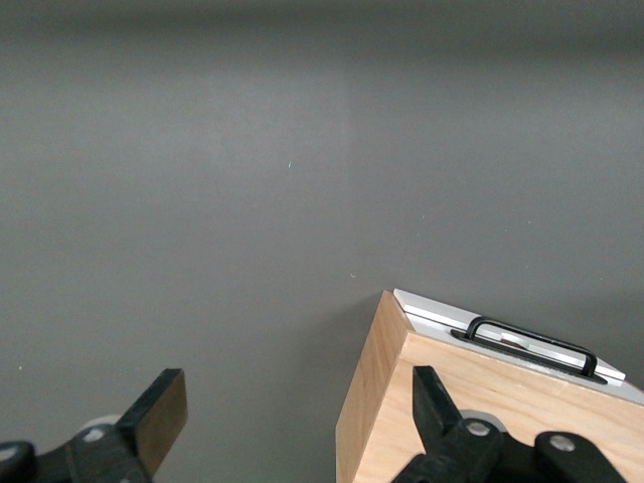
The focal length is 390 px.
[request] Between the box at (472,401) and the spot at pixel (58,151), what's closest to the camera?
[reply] The box at (472,401) is nearer.
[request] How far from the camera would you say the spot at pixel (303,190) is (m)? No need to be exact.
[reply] I'd say 0.62 m.
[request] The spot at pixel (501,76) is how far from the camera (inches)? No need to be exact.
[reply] Approximately 24 in.
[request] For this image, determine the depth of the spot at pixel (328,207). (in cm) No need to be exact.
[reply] Maybe 62 cm.
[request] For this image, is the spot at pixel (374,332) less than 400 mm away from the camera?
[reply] No
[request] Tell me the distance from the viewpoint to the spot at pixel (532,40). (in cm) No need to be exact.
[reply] Somewhere near 59 cm.
